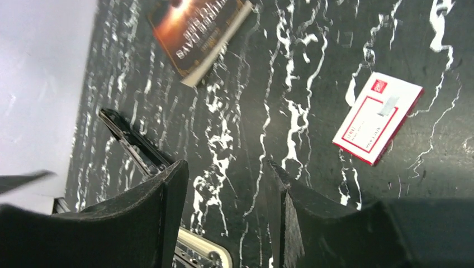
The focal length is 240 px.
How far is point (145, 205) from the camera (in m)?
0.08
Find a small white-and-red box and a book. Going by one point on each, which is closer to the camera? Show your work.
Small white-and-red box: pixel (389, 96), depth ~ 19.5 cm
Book: pixel (194, 24), depth ~ 37.2 cm
Comparison: 19.5 < 37.2
Closer to the camera: small white-and-red box
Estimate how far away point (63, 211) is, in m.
0.70
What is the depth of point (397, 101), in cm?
19.1
